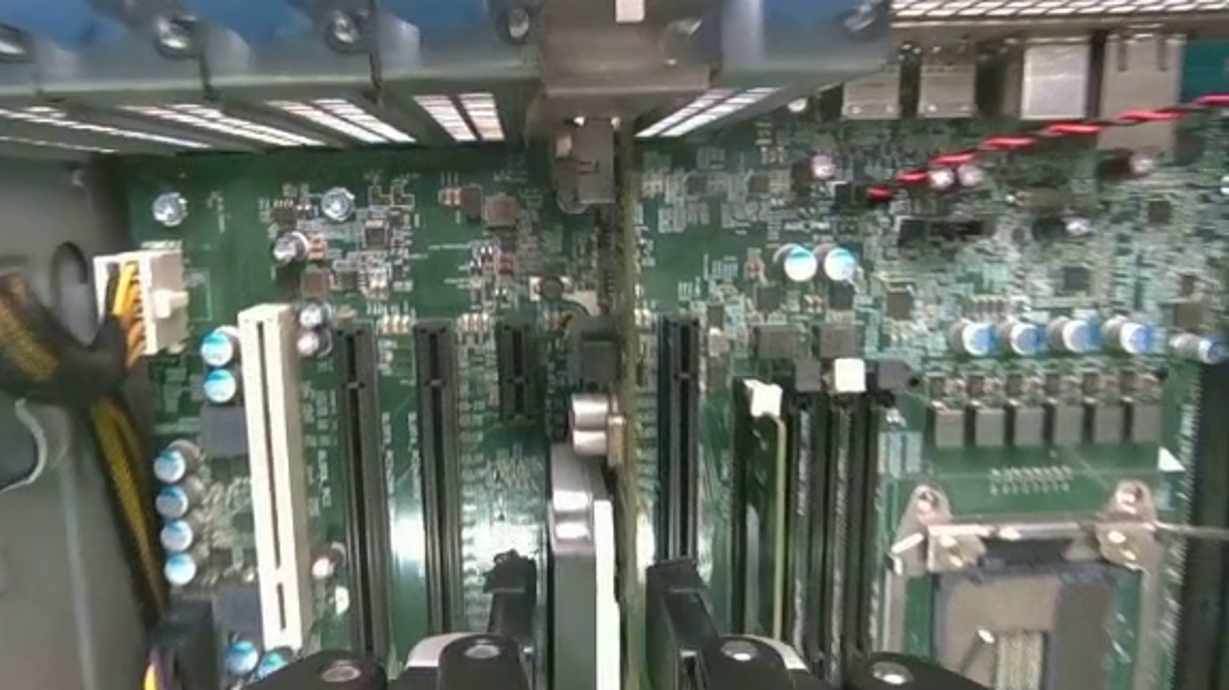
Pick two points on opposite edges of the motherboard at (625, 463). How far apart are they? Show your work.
Real size ≈ 27.5 cm
Edges: (159, 504), (1198, 413)
Apparent size = √((1198 − 159)² + (504 − 413)²) = 1043 px
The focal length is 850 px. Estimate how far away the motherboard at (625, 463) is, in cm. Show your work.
Distance = focal length × real size / apparent size = 850 × 27.5 / 1043 = 22.4 cm
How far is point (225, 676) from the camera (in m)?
0.223
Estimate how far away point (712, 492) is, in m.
0.223
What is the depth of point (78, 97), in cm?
10.6
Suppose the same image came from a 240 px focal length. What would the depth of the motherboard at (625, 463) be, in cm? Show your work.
Distance = focal length × real size / apparent size = 240 × 27.5 / 1043 = 6.3 cm
